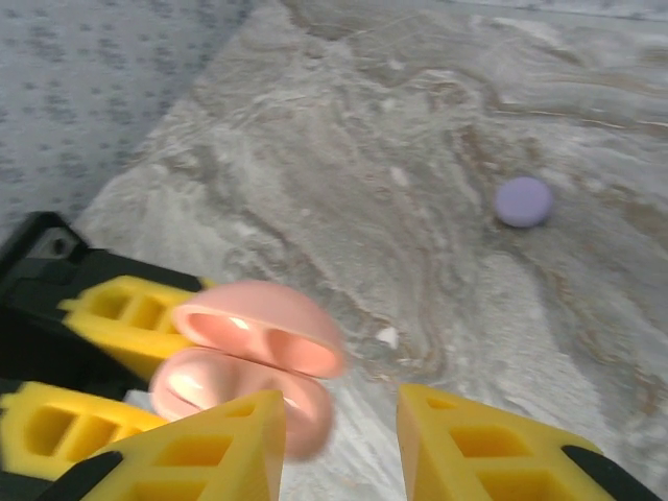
If you push the lavender round disc at (523, 201) sideways from its left side, as seen from the camera, does it move toward the gripper or away from the gripper?
Away from the gripper.
If the lavender round disc at (523, 201) slid a bit rightward in the camera's view, would the room between it and the gripper become larger or smaller?
Larger.
